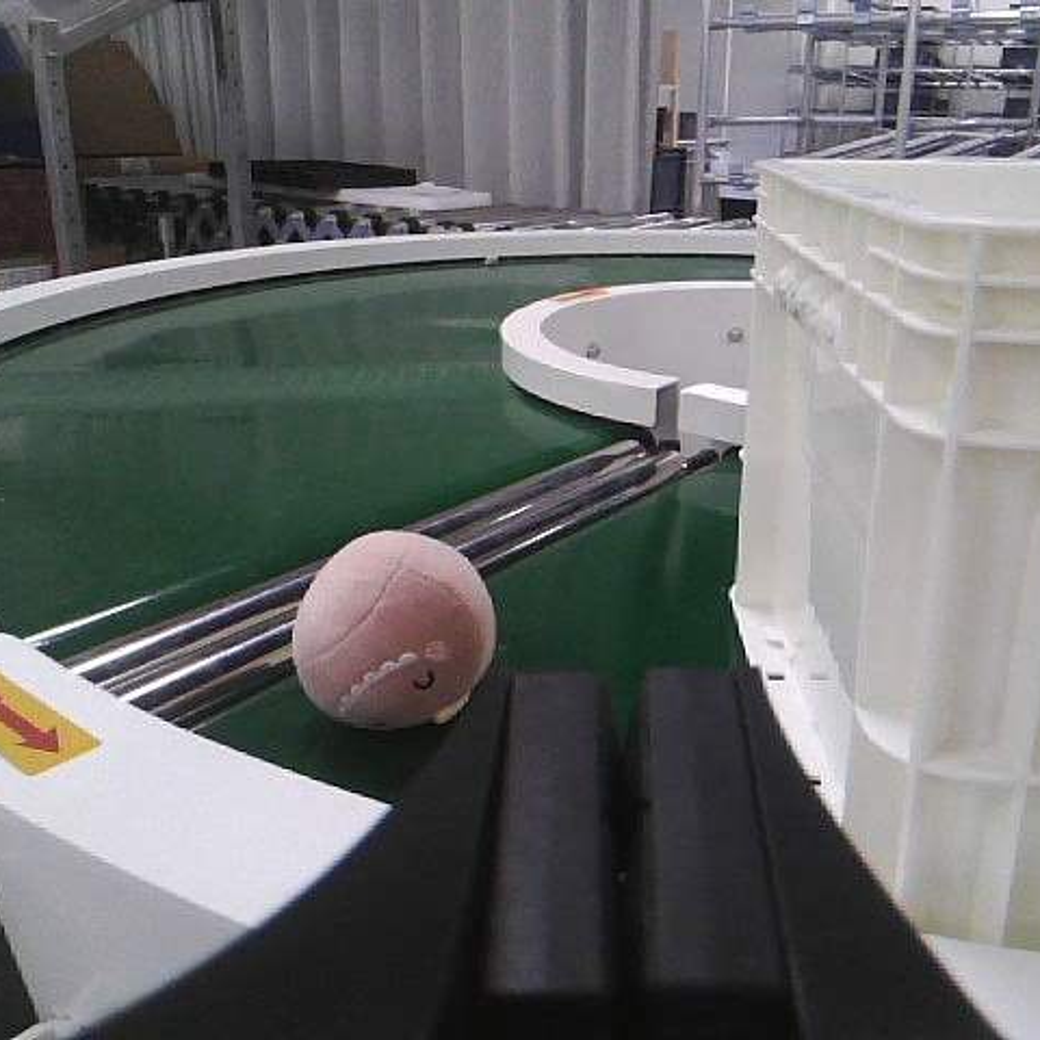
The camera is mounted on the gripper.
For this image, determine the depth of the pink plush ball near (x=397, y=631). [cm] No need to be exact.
42cm.
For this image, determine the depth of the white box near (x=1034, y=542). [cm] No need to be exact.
27cm.
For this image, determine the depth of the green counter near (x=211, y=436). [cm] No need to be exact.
81cm.
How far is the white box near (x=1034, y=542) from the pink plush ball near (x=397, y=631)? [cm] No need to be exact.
25cm.
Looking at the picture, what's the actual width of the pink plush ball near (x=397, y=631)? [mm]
82mm.
